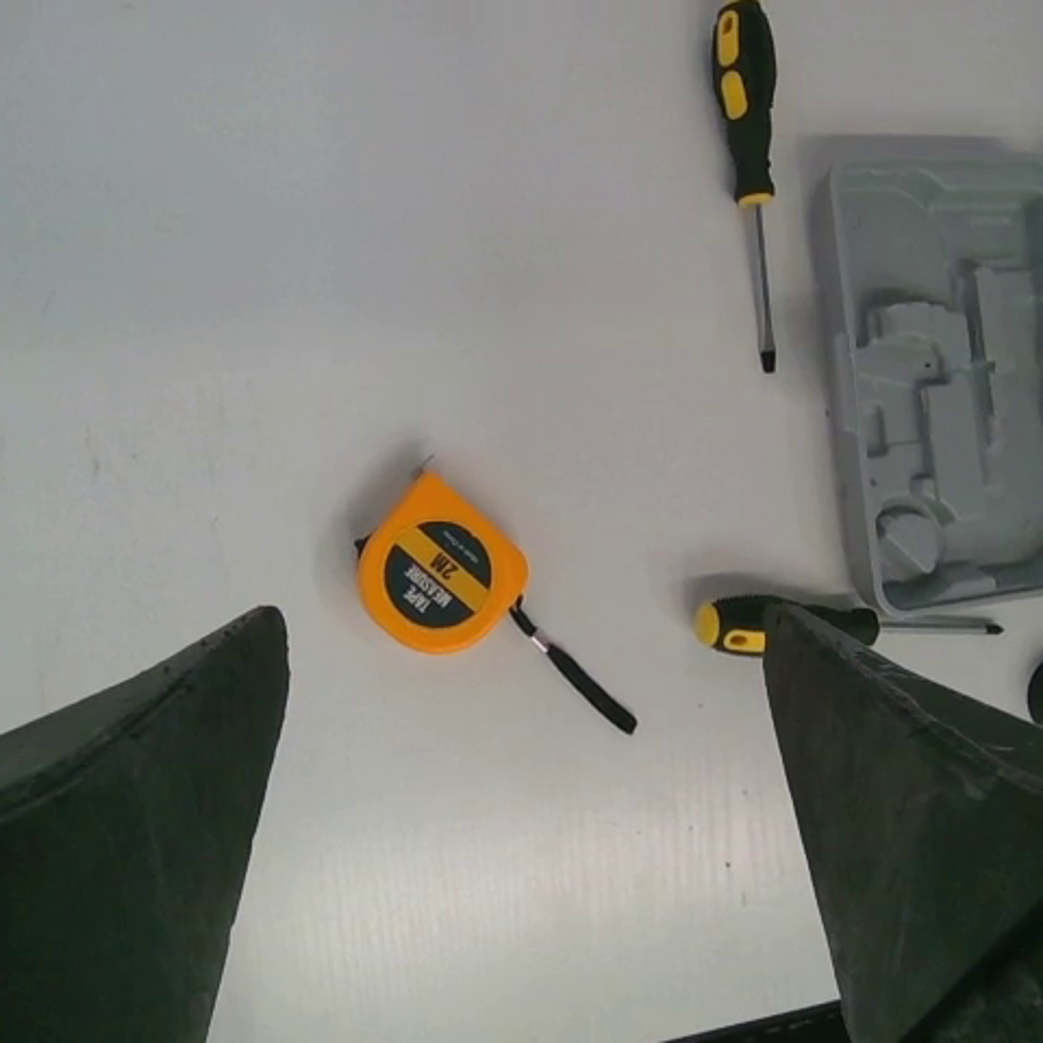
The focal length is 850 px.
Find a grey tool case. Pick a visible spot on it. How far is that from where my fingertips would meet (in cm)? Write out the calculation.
Where the fingertips would meet: pixel (523, 628), depth ≈ 14.9 cm
Grey tool case: pixel (1031, 327), depth ≈ 39.8 cm
Forward = object depth - fingertip depth = 39.8 - 14.9 = 24.9 cm
Right of the fingertips ≈ 23.7 cm
Down from the fingertips ≈ -11.2 cm
Total distance = √(forward² + right² + down²) = √(24.9² + 23.7² + (-11.2)²) = 36.2 cm
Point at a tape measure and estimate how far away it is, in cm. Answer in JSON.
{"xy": [440, 574], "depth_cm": 32.1}
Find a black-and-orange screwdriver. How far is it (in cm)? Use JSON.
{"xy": [744, 48], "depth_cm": 35.3}
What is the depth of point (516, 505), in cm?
34.9
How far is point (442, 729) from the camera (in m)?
0.339
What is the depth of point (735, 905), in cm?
36.6
